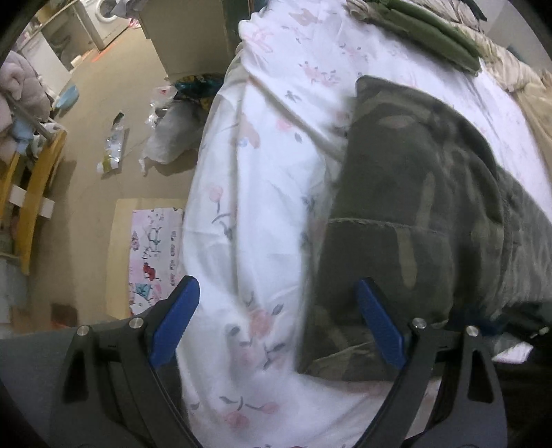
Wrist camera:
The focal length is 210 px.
Prompt: which one is more distant pixel (232, 166) or pixel (355, 71)
Response: pixel (355, 71)

Prompt: Does the patterned mat at (155, 255) lie beyond 20 cm of the camera? (yes/no)
Response: yes

Prompt: Distance of the white floral bedsheet at (262, 165) from the lens?
Response: around 16.1 cm

Prompt: distance from camera to pixel (413, 277)?
Response: around 11.2 cm

